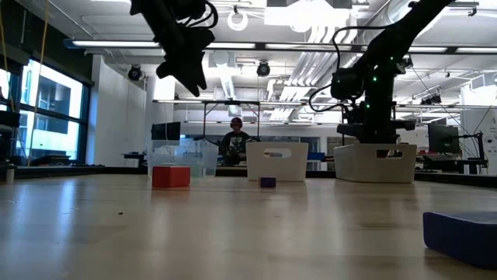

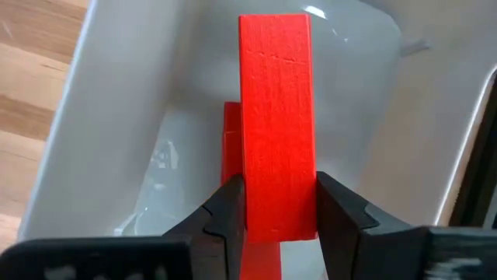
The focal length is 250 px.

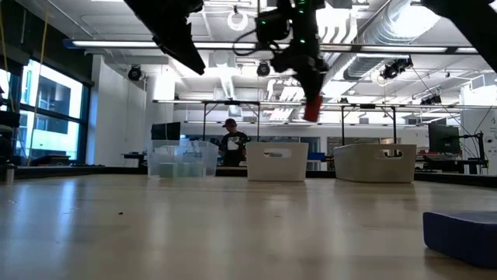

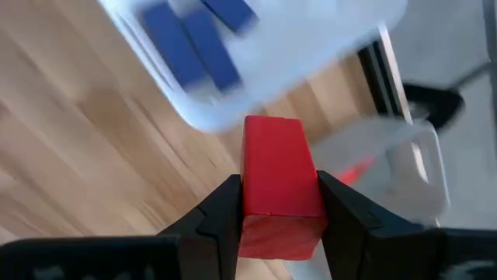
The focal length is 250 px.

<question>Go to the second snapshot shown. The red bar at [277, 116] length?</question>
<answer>~3.2 inches</answer>
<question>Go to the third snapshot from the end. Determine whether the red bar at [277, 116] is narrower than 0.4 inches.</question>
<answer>No</answer>
